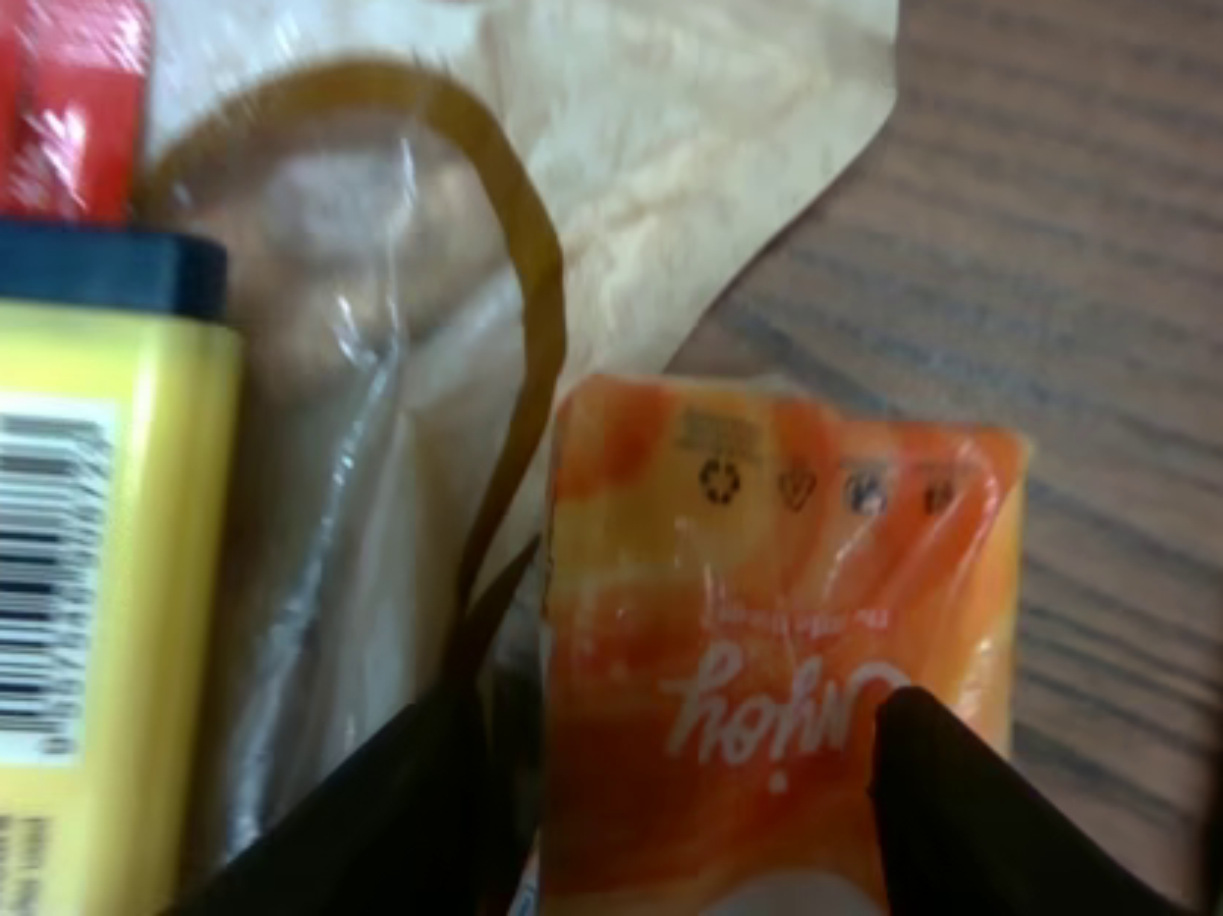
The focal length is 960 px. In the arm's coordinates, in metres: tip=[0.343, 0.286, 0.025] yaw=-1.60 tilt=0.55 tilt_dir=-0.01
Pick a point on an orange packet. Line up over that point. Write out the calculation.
Orange packet: pixel (788, 537)
Going straight down, the gripper lands at: (688, 732)
Offset right in the picture ≈ 0.009 m
Offset up in the picture ≈ 0.019 m
Picture right, in the arm's axes = (cos(yaw), sin(yaw)) = (cos(-1.60), sin(-1.60)) = (-0.029, -1.000)
Picture up, in the arm's axes = (-sin(yaw), cos(yaw)) = (1.000, -0.029)
Move = offset right × picture right + offset up × picture up = 0.009 × (-0.029, -1.000) + 0.019 × (1.000, -0.029) = (0.019, -0.010) m
Target = tip + move = (0.343, 0.286) + (0.019, -0.010) = (0.362, 0.276) m
Distance to move = √(0.019² + (-0.010)²) = 0.021 m
Lined up to begin with (within 0.02 m)? 0.021 ≥ 0.02, so no
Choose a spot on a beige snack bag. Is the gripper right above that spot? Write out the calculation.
Beige snack bag: pixel (478, 36)
Going straight down, the gripper lands at: (688, 732)
Offset right in the picture ≈ -0.021 m
Offset up in the picture ≈ 0.068 m
Picture right, in the arm's axes = (cos(yaw), sin(yaw)) = (cos(-1.60), sin(-1.60)) = (-0.029, -1.000)
Picture up, in the arm's axes = (-sin(yaw), cos(yaw)) = (1.000, -0.029)
Move = offset right × picture right + offset up × picture up = -0.021 × (-0.029, -1.000) + 0.068 × (1.000, -0.029) = (0.069, 0.019) m
Target = tip + move = (0.343, 0.286) + (0.069, 0.019) = (0.412, 0.305) m
Distance to move = √(0.069² + 0.019²) = 0.072 m
Lined up (within 0.02 m)? 0.072 ≥ 0.02, so no
